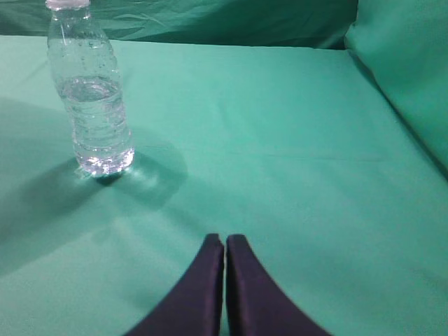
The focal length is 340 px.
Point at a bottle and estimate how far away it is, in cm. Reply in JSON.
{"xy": [82, 61], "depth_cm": 27.6}
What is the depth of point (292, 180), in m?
0.348
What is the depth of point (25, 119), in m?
0.431
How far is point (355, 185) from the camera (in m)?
0.342
